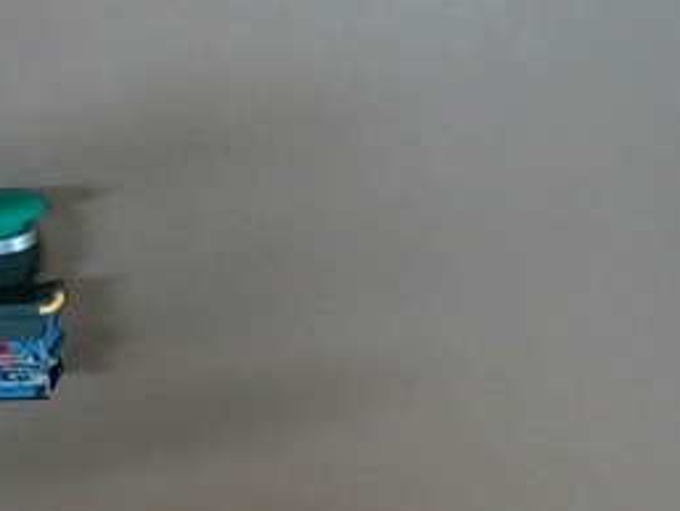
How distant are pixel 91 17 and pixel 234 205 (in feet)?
0.292

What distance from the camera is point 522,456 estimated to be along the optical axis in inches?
16.88

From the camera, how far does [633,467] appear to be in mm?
431

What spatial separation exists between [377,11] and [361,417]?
0.530ft

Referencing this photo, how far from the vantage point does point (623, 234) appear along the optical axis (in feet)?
1.336

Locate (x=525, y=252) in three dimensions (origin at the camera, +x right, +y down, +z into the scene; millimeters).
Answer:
(72, -1, 408)

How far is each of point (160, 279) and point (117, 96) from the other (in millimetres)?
74

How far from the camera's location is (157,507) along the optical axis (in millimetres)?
432

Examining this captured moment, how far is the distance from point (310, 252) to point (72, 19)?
127 mm

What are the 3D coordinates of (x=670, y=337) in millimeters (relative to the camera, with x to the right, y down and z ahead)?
(132, 33, 417)

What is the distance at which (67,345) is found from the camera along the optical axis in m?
0.415

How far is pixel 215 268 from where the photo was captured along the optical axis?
40.8cm

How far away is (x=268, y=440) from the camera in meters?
0.426

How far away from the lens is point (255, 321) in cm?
41.3

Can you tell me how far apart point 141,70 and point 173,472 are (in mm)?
167

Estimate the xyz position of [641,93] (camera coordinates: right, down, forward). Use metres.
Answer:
(0.113, -0.060, 0.394)

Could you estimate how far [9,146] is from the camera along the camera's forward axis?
0.395 meters
